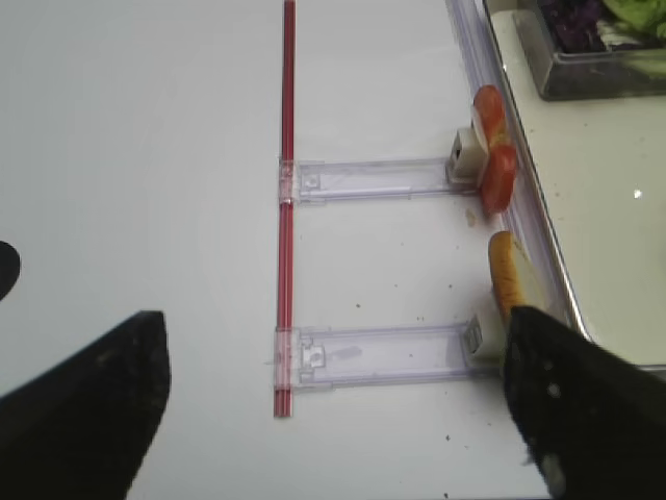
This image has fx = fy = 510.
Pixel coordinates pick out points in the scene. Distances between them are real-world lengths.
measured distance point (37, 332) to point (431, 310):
27 cm
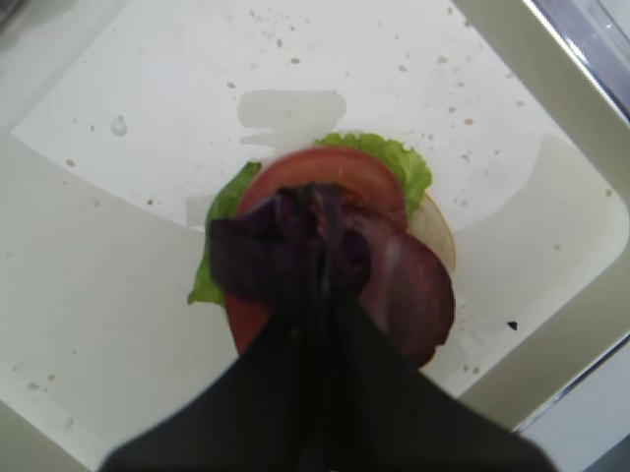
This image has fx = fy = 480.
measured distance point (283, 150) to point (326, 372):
9 cm
